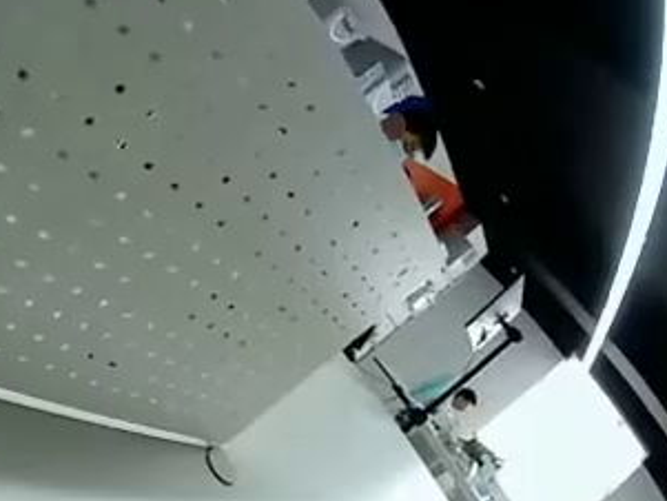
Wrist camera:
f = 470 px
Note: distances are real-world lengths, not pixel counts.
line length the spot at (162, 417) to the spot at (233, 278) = 19.0 cm
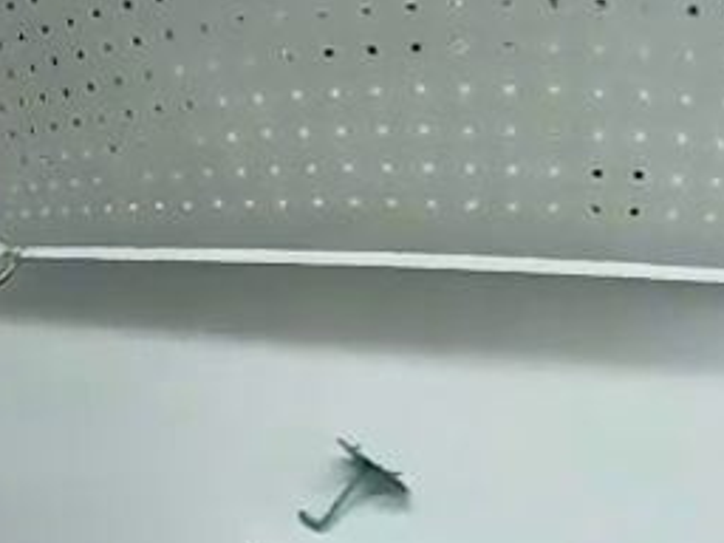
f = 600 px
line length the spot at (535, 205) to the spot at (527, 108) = 6.4 cm
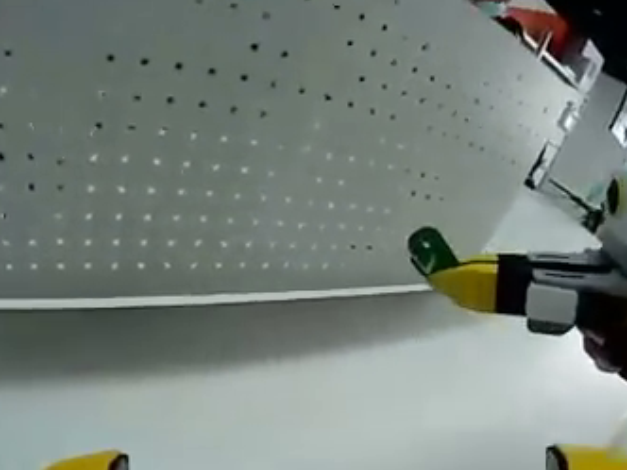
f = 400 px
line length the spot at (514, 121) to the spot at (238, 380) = 44.2 cm
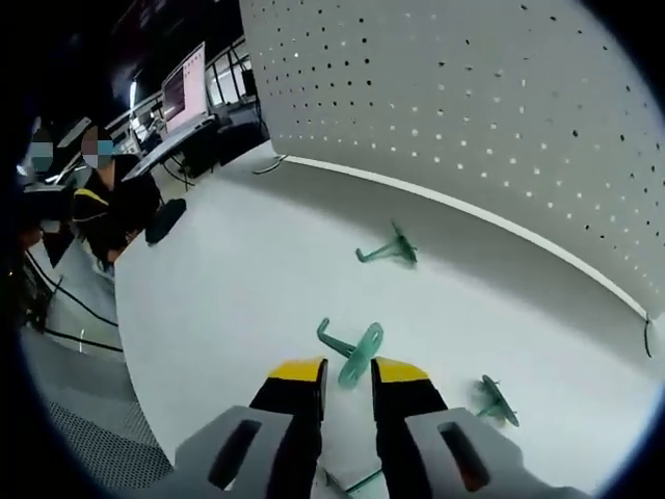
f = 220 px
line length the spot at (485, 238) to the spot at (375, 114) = 17.4 cm
